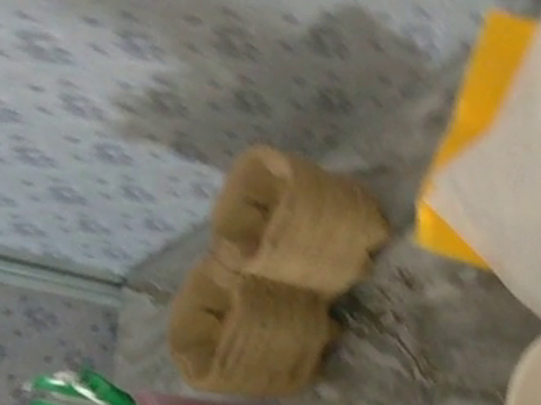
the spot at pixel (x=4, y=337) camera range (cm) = 94
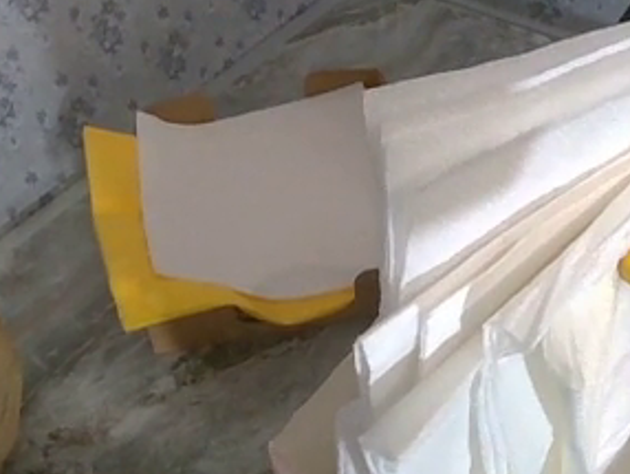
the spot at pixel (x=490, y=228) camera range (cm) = 14
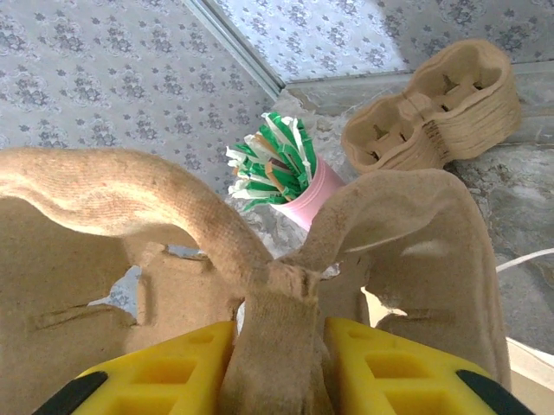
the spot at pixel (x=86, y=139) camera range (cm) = 64
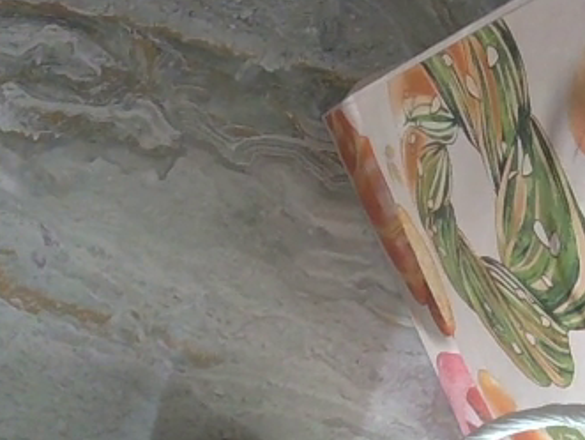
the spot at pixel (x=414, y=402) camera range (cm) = 35
